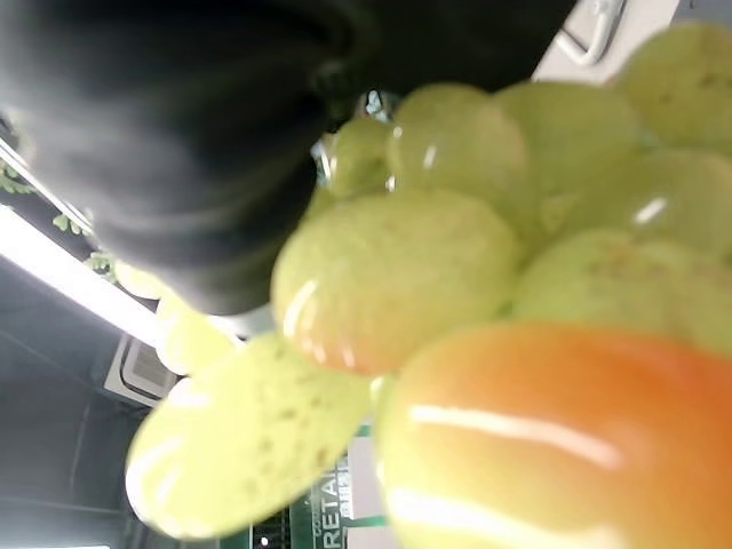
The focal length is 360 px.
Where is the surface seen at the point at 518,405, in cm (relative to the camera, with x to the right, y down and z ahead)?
(2.0, 1.3, 4.3)

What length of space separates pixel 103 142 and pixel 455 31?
55 millimetres

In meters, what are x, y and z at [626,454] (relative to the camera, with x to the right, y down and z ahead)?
(0.029, 0.017, 0.038)

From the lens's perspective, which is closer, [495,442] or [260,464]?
[495,442]

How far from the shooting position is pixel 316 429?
0.064m

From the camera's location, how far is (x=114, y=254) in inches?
2.42

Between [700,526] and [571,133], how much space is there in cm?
5.1

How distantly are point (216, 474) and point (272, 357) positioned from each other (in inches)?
0.87

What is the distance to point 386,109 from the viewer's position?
0.081 m

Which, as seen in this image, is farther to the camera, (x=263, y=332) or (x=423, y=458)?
(x=263, y=332)

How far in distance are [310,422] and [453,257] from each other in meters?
0.037

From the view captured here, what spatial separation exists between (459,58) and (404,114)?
1.3cm

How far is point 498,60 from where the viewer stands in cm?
6.3

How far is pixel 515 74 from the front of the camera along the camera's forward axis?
6.5cm

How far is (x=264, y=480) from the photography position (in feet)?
0.209

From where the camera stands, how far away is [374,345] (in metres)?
0.052

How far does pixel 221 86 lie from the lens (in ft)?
0.149

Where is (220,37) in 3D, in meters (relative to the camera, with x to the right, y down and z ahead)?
(-0.015, -0.030, 0.042)

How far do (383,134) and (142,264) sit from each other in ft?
0.175

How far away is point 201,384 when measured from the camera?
0.068 meters

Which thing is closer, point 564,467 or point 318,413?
point 564,467
